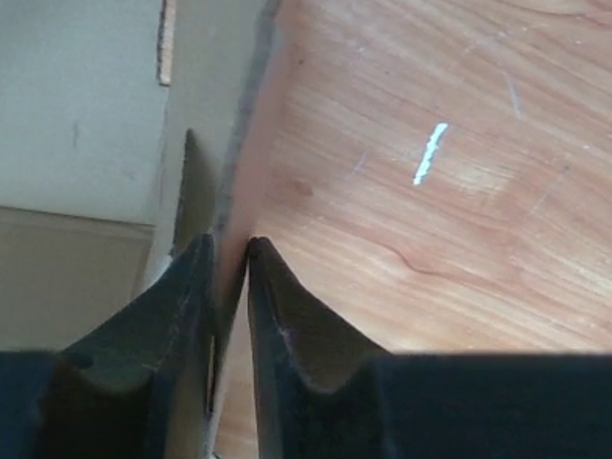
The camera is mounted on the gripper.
point (x=477, y=52) camera depth: 20.3 centimetres
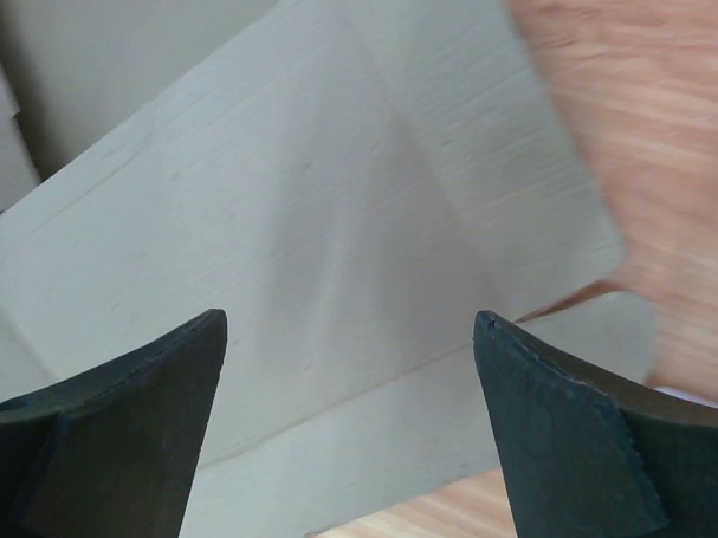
point (x=711, y=336) camera depth: 20.7 centimetres
